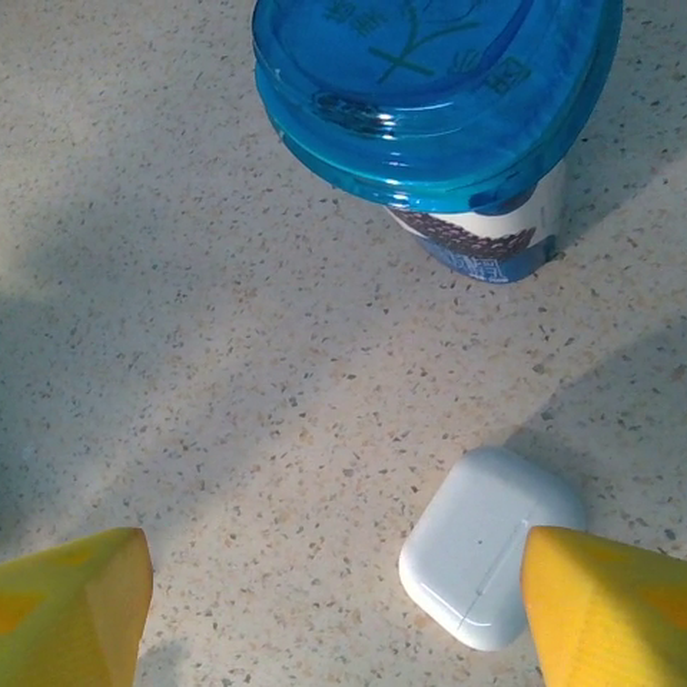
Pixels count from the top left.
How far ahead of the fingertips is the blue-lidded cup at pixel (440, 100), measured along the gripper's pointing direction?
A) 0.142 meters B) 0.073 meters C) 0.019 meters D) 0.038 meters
B
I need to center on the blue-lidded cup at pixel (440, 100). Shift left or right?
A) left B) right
B
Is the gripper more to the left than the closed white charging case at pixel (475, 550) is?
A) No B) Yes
B
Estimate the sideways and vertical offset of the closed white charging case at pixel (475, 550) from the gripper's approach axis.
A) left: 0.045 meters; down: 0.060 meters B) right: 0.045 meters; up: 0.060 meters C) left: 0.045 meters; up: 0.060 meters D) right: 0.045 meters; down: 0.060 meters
D
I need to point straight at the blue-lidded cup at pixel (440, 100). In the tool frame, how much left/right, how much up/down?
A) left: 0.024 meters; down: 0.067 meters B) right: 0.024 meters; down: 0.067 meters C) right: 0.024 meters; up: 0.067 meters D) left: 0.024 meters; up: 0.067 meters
C
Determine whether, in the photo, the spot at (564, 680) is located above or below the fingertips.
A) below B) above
A
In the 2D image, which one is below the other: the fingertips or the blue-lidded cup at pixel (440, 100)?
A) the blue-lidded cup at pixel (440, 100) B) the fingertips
B
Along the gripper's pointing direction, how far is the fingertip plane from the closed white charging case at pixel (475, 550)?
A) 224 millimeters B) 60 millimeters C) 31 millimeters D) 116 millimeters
B
